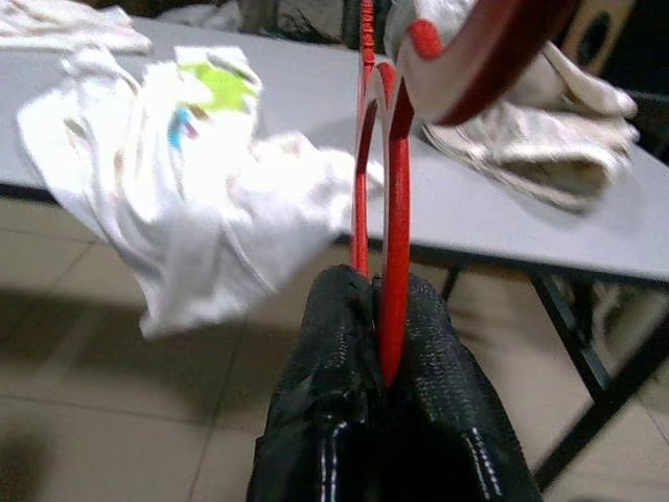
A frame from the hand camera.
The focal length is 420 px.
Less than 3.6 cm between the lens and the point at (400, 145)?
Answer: no
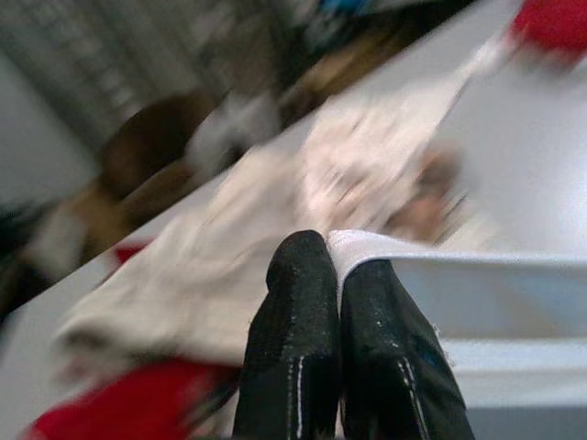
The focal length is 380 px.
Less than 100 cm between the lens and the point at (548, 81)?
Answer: yes
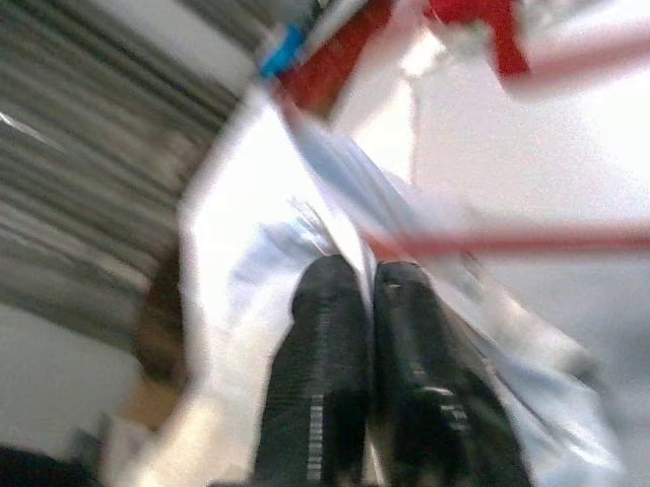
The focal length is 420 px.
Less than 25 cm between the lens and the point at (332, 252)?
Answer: yes
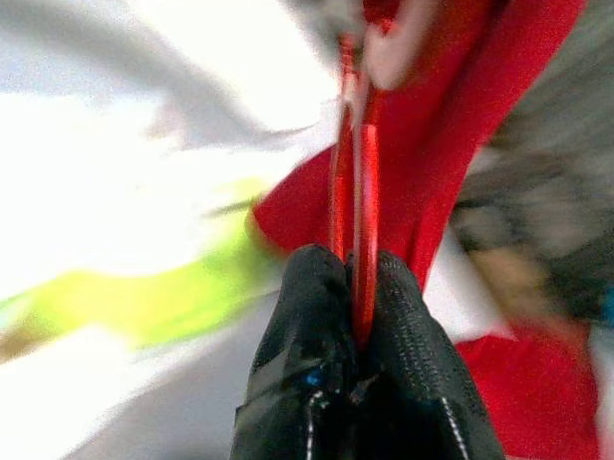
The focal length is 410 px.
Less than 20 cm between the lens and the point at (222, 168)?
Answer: no
